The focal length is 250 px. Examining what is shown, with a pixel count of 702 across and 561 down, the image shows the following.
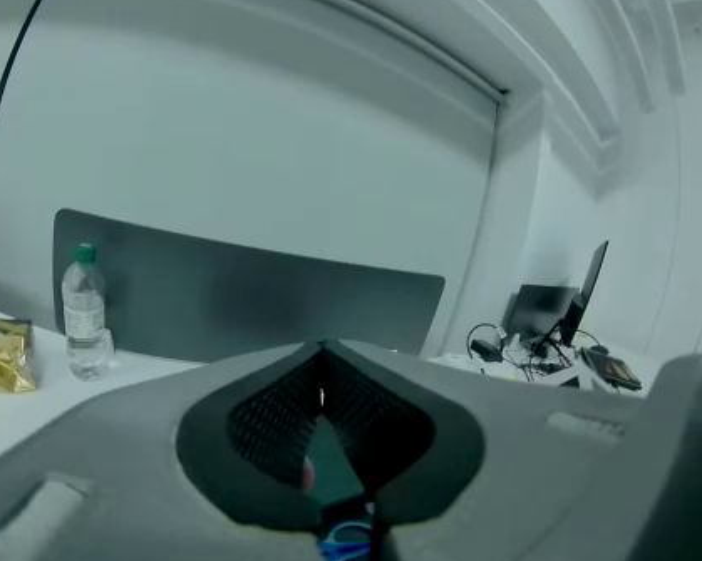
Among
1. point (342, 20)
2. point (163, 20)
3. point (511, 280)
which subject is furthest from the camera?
point (511, 280)

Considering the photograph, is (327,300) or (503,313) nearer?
(327,300)

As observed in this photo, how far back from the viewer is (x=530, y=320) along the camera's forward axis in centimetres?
95.7

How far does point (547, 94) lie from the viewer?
72.7 cm

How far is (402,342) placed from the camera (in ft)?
2.104

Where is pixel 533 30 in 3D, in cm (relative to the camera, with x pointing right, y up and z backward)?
(78.4, 93.2, -58.6)

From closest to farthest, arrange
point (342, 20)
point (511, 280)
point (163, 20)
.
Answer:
point (163, 20)
point (342, 20)
point (511, 280)

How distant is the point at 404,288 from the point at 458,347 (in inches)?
26.81

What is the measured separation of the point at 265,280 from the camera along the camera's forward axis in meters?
0.439

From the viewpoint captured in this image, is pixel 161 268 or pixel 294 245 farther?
pixel 294 245

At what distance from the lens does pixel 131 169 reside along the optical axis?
46.2 centimetres

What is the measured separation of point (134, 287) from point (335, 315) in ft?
1.241

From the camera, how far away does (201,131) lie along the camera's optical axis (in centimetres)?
50.2

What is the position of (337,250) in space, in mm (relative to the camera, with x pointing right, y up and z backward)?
(-41, 92, -780)

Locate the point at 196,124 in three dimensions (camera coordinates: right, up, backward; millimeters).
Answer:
(-395, 382, -491)

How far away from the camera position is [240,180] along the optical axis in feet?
1.935

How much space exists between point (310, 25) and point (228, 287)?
2.502 feet

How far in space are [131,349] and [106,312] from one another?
0.086 meters

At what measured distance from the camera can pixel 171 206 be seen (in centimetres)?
54.0

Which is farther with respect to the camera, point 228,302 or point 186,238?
point 228,302

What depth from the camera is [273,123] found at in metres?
0.569

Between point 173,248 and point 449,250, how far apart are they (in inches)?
36.84

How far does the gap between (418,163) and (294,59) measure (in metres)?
0.527
